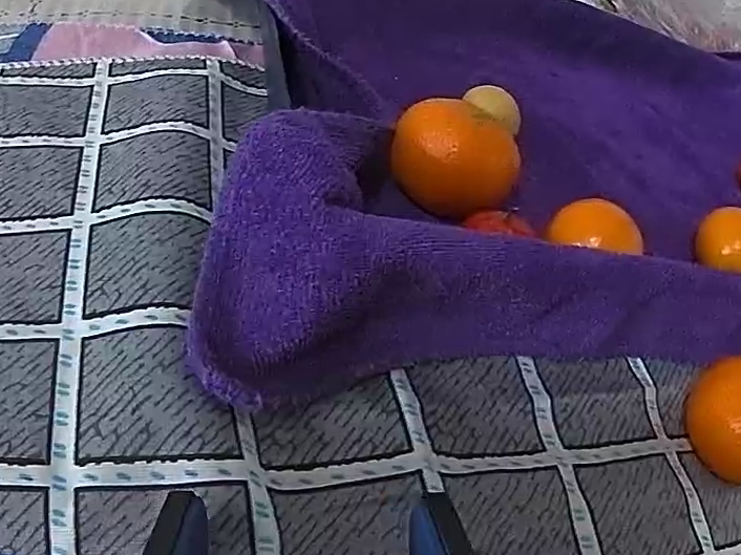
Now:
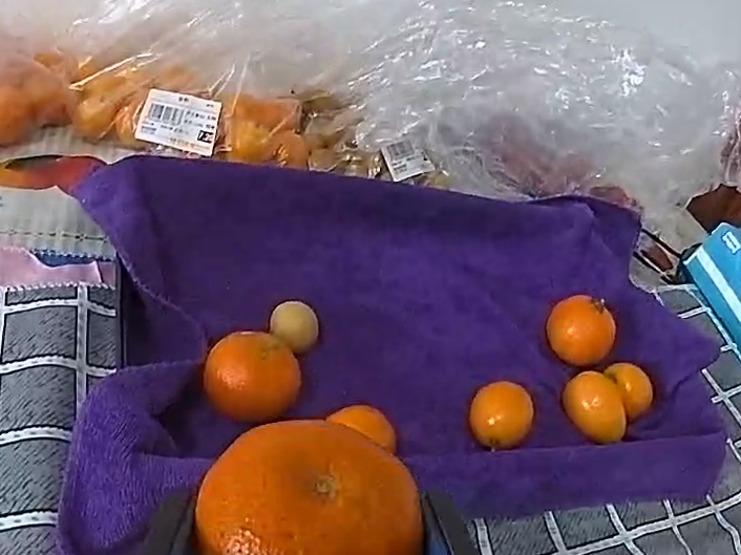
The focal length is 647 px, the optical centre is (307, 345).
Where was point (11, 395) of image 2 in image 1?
[117, 165]
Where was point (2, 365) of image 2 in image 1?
[105, 134]
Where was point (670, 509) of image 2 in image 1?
out of view
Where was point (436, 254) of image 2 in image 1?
[614, 85]
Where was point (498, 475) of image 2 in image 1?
out of view
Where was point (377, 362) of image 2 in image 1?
[582, 175]
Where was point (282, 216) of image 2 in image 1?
[447, 18]
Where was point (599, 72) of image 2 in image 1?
out of view
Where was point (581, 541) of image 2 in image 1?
out of view
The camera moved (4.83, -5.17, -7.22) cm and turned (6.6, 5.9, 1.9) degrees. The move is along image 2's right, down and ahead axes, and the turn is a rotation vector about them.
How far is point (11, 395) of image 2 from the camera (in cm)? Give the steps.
In image 1: (117, 165)
Lens distortion: too large to triangulate
Depth ≈ 25.4 cm
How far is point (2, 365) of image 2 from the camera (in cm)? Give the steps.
In image 1: (105, 134)
Lens distortion: too large to triangulate
Depth ≈ 26.5 cm
